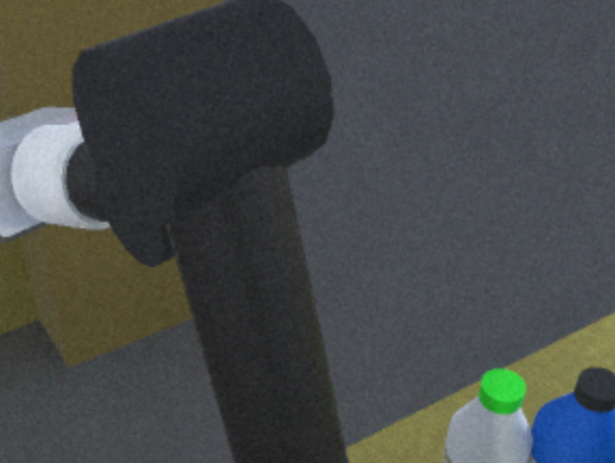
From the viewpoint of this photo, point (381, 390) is 1.938 m away.
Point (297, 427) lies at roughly 0.363 m from the camera.
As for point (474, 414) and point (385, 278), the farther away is point (385, 278).
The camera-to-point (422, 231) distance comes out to 2.361 m.
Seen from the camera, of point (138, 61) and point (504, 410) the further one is point (504, 410).
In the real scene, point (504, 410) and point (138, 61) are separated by 0.406 m, point to point.
